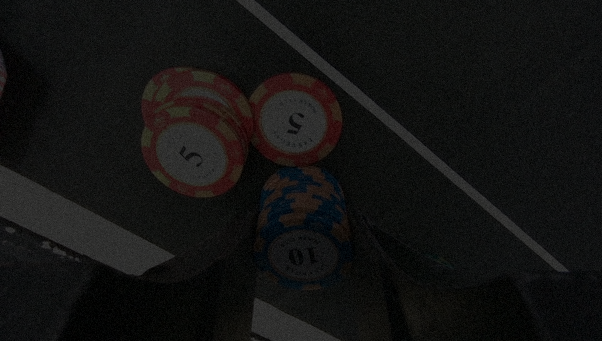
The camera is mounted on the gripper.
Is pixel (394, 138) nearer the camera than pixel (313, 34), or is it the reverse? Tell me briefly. Pixel (313, 34), I think.
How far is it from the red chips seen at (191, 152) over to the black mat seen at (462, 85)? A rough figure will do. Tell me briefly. Best guess: 11 cm.
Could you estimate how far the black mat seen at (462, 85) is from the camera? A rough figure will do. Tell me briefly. It's 12 cm away.
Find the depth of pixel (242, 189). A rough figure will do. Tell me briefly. Close to 15 cm.
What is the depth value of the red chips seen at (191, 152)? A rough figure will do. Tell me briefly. Around 12 cm.
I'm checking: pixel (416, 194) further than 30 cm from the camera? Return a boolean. False
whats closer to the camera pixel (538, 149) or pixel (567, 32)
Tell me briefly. Pixel (567, 32) is closest.
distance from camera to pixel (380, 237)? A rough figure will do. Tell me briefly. Pixel (380, 237) sits about 10 cm away.
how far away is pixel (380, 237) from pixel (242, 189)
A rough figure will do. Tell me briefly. 7 cm or so.
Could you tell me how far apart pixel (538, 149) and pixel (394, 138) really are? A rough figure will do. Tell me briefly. approx 6 cm
